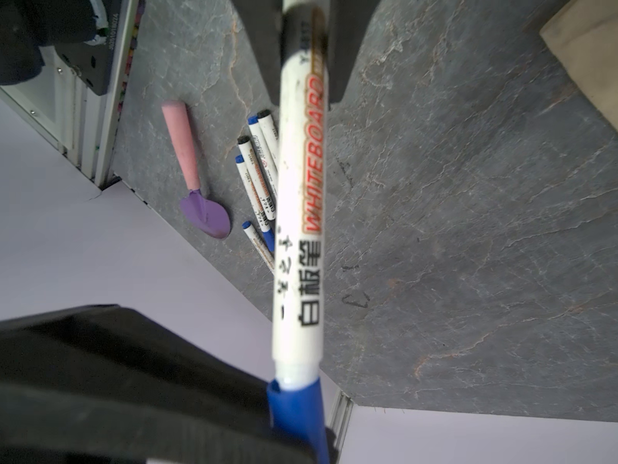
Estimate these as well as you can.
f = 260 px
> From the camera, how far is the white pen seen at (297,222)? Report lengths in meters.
0.063
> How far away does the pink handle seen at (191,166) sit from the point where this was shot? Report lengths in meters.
0.337
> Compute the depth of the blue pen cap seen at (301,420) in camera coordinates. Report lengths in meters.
0.061
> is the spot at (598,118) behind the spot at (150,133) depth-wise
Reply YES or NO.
NO
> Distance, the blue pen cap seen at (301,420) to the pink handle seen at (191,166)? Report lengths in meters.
0.336
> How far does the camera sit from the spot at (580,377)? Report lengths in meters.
0.309
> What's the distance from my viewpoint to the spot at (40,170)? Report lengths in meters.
0.473
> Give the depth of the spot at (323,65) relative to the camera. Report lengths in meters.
0.068
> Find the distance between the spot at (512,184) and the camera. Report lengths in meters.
0.222
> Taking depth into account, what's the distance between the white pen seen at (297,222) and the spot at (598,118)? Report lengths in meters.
0.243
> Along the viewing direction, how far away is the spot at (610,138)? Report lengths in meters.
0.181
